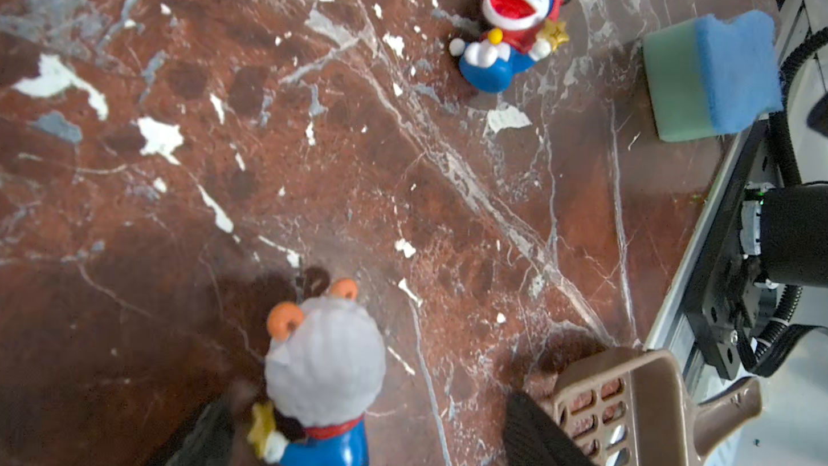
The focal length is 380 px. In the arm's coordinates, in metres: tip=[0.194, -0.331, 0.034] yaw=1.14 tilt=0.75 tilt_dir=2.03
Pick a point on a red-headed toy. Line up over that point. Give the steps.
Red-headed toy: pixel (513, 26)
Where the gripper would land: (364, 417)
Error right in the image: about 0.064 m
Error up in the image: about 0.112 m
Image right, in the arm's axes = (cos(yaw), sin(yaw)) = (cos(1.14), sin(1.14)) = (0.418, 0.909)
Image up, in the arm's axes = (-sin(yaw), cos(yaw)) = (-0.909, 0.418)
Move = error right * image right + error up * image up = 0.064 * (0.418, 0.909) + 0.112 * (-0.909, 0.418) = (-0.075, 0.105) m
Goal = tip + move = (0.194, -0.331) + (-0.075, 0.105) = (0.119, -0.226) m
Length of the move = sqrt((-0.075)^2 + 0.105^2) = 0.129 m
Lined up before the move (within 0.02 m)? 0.129 >= 0.02, so no
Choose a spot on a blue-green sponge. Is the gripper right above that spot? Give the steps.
Blue-green sponge: pixel (710, 73)
Where the gripper would land: (364, 417)
Error right in the image: about 0.208 m
Error up in the image: about 0.121 m
Image right, in the arm's axes = (cos(yaw), sin(yaw)) = (cos(1.14), sin(1.14)) = (0.418, 0.909)
Image up, in the arm's axes = (-sin(yaw), cos(yaw)) = (-0.909, 0.418)
Move = error right * image right + error up * image up = 0.208 * (0.418, 0.909) + 0.121 * (-0.909, 0.418) = (-0.023, 0.240) m
Goal = tip + move = (0.194, -0.331) + (-0.023, 0.240) = (0.171, -0.091) m
Length of the move = sqrt((-0.023)^2 + 0.240^2) = 0.241 m
Lined up (within 0.02 m)? 0.241 >= 0.02, so no
